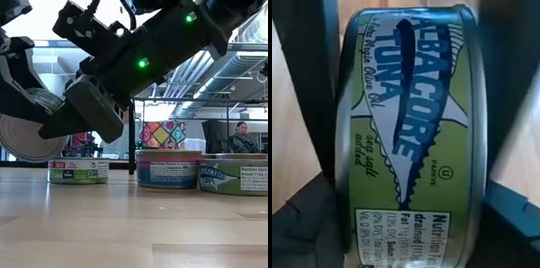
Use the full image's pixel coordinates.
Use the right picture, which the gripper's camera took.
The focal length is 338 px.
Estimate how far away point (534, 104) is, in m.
0.324
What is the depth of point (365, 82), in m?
0.079
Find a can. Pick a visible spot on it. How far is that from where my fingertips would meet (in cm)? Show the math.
Where the fingertips would meet: at (404, 173), depth ≈ 10.9 cm
Can: at (411, 137), depth ≈ 7.5 cm
Forward = object depth − fingertip depth = 7.5 − 10.9 = -3.4 cm
Right of the fingertips ≈ -0.2 cm
Down from the fingertips ≈ -1.4 cm
Distance = √(forward² + right² + down²) = √((-3.4)² + (-0.2)² + (-1.4)²) = 3.7 cm
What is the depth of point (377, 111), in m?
0.076
